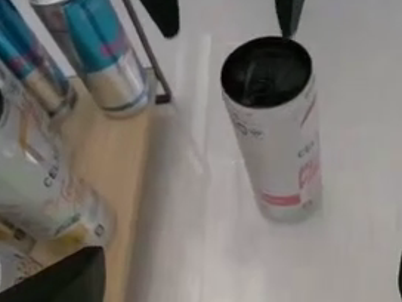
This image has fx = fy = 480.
Which is closest to the camera between the shelf at (x=123, y=231) and the spot at (x=56, y=95)?

The shelf at (x=123, y=231)

How far is the spot at (x=287, y=120) from where the picture was taken?

0.277 meters

Depth estimate for the spot at (x=3, y=16), please.

0.368 meters

Which object has the greater depth, the spot at (x=96, y=262) or the spot at (x=302, y=289)?

The spot at (x=302, y=289)

how far away is the spot at (x=253, y=50) from the shelf at (x=123, y=231)

0.178 meters

